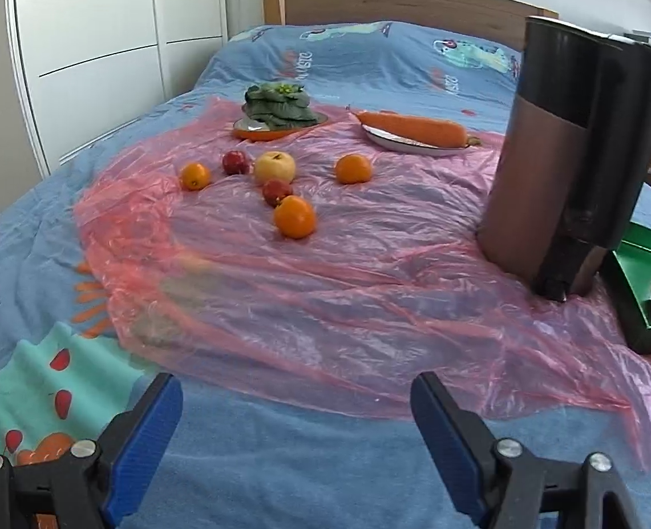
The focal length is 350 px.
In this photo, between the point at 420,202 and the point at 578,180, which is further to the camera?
the point at 420,202

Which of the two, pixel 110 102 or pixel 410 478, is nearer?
pixel 410 478

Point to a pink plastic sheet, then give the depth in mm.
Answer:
[335, 287], 275 mm

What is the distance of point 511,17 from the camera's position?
126.3 centimetres

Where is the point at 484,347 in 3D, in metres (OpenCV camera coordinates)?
(0.108, 0.054, 0.215)

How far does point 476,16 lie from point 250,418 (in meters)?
1.94

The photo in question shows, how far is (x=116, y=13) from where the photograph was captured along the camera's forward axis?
0.90 m

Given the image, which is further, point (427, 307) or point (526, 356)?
point (427, 307)

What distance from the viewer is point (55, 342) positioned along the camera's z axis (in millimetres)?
224

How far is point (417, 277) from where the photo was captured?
0.950 feet

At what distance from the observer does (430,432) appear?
0.303 ft

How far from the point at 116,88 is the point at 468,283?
137.1cm

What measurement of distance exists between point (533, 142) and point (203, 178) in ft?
1.23

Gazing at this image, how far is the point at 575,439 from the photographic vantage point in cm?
16.2

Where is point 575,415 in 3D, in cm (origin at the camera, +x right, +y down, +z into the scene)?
(16.9, 9.6, 17.4)

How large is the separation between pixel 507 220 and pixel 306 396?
0.24 m

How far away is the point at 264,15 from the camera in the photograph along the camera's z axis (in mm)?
1568

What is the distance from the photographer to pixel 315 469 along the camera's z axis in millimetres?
163

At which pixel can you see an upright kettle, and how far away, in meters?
(575, 156), 0.213 meters

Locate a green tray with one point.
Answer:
(649,339)
